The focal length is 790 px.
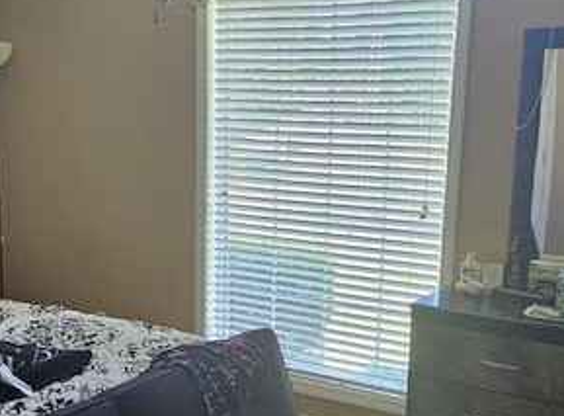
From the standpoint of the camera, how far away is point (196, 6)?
12.4 feet

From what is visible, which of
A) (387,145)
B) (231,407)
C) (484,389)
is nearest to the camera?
(231,407)

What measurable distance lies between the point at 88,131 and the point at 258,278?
1.23 m

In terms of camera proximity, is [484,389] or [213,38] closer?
[484,389]

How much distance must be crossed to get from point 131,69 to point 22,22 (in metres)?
0.80

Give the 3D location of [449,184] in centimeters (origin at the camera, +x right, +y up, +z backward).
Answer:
(68, 9, -330)

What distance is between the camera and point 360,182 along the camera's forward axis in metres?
3.51

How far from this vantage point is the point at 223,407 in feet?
7.58

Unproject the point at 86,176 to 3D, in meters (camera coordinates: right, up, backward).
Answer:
(-1.04, 0.16, -4.22)

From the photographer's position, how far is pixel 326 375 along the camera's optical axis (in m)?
3.67

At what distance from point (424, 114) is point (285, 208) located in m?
0.78

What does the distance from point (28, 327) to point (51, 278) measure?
1410mm

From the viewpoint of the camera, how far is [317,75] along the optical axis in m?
3.55

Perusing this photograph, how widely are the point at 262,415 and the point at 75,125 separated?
7.60ft

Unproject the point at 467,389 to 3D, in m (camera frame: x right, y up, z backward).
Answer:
(0.66, -0.65, -2.85)

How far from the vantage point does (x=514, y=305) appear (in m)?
2.94

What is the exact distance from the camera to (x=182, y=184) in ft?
12.9

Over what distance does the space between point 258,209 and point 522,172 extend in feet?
4.03

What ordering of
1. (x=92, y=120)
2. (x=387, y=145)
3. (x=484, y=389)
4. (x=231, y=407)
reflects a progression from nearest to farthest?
(x=231, y=407)
(x=484, y=389)
(x=387, y=145)
(x=92, y=120)

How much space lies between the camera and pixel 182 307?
400 cm

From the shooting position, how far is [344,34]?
3.47 m

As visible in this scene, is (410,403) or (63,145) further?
(63,145)

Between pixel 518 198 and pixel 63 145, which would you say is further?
pixel 63 145
